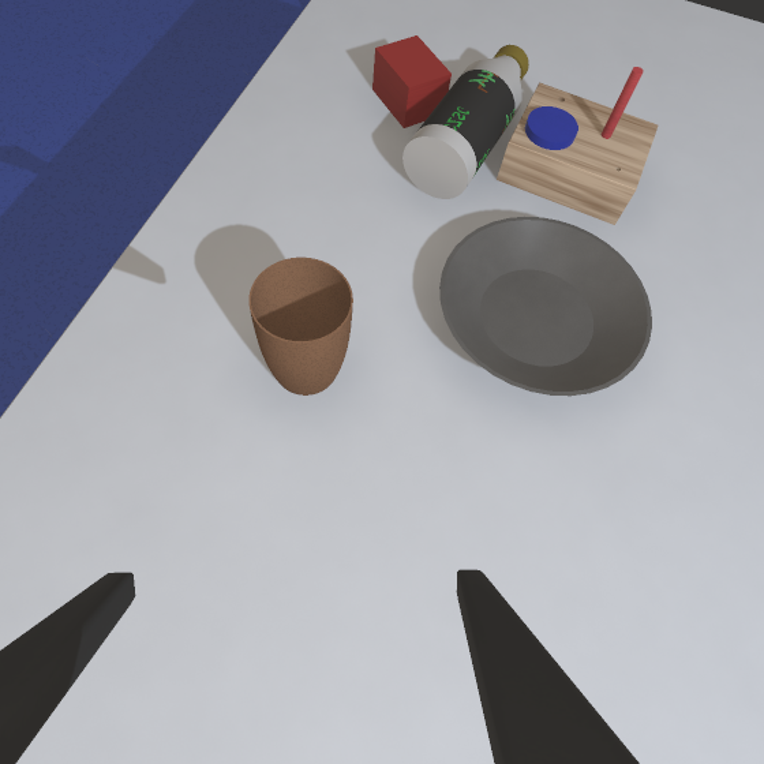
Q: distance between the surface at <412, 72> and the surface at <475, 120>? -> 7.9 cm
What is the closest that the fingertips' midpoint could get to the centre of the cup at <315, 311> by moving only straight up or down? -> 17.0 cm
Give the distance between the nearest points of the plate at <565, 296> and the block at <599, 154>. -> 4.1 cm
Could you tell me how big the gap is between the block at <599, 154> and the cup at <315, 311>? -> 19.9 cm
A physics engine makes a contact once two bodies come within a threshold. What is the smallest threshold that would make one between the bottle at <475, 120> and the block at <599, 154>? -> 0.7 cm
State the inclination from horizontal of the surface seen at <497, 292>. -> 0°
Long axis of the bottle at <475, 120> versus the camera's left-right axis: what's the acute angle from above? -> 61°
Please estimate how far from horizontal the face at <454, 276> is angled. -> 38°
